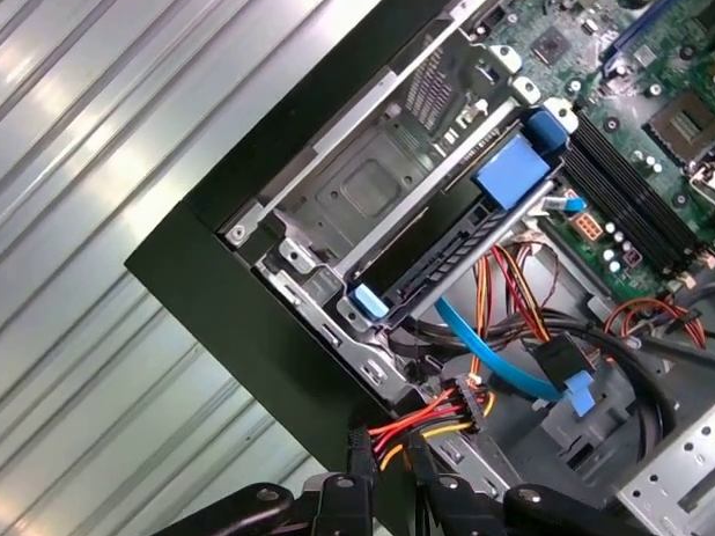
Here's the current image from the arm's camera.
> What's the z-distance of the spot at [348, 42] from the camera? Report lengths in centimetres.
Roughly 17.7 cm
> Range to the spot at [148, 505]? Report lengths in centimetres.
Roughly 36.2 cm
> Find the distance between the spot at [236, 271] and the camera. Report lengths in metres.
Roughly 0.182 m
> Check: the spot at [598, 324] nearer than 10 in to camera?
No
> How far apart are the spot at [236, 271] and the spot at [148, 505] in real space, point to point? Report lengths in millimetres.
Roughly 287 mm
